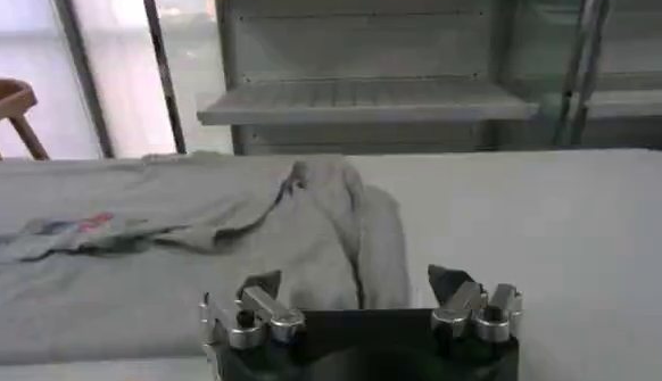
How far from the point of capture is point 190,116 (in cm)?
100.2

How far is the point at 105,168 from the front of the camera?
0.468 metres

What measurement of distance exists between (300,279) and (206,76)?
3.259 feet

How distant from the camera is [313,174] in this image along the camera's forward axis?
41.1 cm

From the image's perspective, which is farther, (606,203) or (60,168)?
(60,168)

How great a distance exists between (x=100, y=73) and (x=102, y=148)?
328 mm

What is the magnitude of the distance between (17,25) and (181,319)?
190.5 cm

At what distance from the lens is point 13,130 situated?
1697 millimetres

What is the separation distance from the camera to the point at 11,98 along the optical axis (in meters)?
1.313

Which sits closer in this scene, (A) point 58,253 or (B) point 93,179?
(A) point 58,253

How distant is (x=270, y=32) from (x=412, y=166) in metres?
1.011

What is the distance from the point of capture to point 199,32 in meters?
1.079

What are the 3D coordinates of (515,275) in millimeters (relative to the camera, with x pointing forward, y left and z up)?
(253, -128, -59)

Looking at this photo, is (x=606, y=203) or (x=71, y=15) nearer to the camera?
(x=606, y=203)

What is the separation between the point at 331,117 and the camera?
0.976m

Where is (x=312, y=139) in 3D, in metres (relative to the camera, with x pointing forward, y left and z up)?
(1.371, 0.066, 0.184)

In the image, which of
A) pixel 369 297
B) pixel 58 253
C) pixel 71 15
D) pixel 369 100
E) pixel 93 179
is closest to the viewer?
pixel 369 297

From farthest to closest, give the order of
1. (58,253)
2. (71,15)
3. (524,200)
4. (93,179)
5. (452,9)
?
(71,15)
(452,9)
(93,179)
(524,200)
(58,253)

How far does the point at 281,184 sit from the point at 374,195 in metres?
0.097

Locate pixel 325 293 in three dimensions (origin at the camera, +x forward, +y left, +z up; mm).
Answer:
(244, 3, -67)

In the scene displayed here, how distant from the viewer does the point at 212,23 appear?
1166 millimetres

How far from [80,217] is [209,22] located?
0.969m

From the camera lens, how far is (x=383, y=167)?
1.440 feet
